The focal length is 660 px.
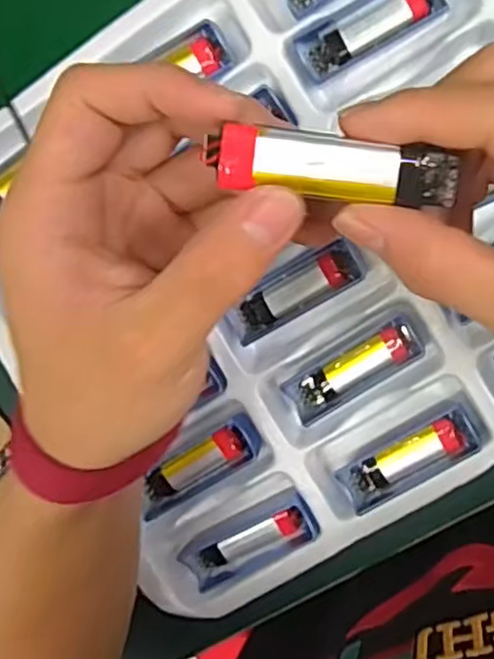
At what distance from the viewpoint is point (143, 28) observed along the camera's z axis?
1.220ft

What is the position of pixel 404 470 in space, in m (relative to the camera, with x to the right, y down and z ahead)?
(0.088, 0.077, 0.364)

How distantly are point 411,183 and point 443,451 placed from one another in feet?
0.718

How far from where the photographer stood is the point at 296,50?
0.340 meters

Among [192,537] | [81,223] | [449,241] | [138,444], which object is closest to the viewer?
[449,241]

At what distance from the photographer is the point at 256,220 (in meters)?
0.174

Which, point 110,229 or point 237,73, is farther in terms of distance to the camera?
point 237,73

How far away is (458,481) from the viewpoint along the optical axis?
358mm

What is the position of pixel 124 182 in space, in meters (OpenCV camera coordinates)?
(-0.036, -0.046, 0.211)

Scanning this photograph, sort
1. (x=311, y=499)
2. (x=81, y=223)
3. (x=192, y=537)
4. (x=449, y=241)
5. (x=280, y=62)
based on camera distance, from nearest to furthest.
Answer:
1. (x=449, y=241)
2. (x=81, y=223)
3. (x=280, y=62)
4. (x=311, y=499)
5. (x=192, y=537)

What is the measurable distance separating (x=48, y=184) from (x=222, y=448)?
23.9cm

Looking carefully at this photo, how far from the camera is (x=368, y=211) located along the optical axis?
0.178 m

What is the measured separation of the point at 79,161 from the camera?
18.8cm

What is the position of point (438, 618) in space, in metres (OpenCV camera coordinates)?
(0.087, 0.130, 0.300)

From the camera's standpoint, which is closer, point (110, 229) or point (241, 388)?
point (110, 229)

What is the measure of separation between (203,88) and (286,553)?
0.959 feet

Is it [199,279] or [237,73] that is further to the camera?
[237,73]

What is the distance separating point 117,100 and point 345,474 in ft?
0.845

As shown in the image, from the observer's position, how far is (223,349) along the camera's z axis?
386 mm

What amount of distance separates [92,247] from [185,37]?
21.2 cm

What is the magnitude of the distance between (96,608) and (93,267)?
0.192 meters

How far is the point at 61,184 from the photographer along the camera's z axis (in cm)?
18.8

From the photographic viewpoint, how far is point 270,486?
0.406 meters
